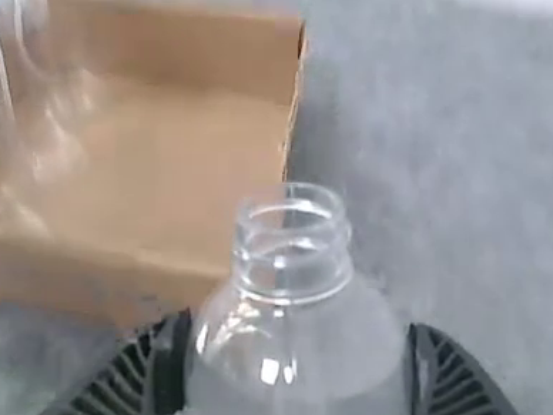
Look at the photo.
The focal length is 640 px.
Input: Work out which of the box floor at pixel x=177, y=163 and the point at x=3, y=354 is closer to the camera.
Output: The point at x=3, y=354 is nearer.
Input: Work out which of the point at x=355, y=404 and the point at x=187, y=19 is closer to the camera.
Output: The point at x=355, y=404 is nearer.
Input: Work out which of the point at x=255, y=52 and the point at x=146, y=264 is closer to the camera.
Output: The point at x=146, y=264 is nearer.
Input: Camera-to-point at x=104, y=392 range?
Output: 10.5 centimetres, roughly.
Input: Depth of the point at x=233, y=340 from the viewer?
Output: Around 12.3 centimetres.
Input: How long would a straight line from the point at x=255, y=52 to the point at x=104, y=392 be?
Output: approx 27.9 centimetres
Input: How far do you reckon the point at x=355, y=404 is from the box floor at pixel x=177, y=163?
Output: The distance is about 26.6 centimetres.
